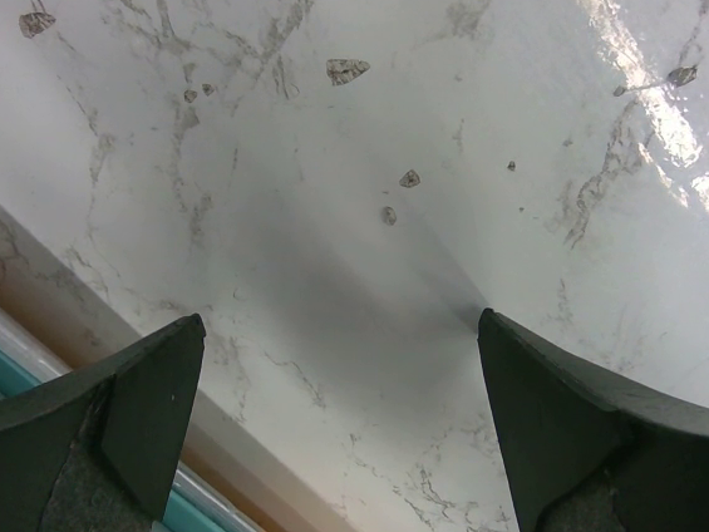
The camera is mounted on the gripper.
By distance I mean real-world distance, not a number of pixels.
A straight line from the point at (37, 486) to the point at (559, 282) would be 133 millimetres long.
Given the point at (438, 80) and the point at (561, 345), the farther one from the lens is the point at (561, 345).
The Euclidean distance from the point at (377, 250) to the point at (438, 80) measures 50 millimetres.
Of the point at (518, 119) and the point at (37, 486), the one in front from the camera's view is the point at (37, 486).
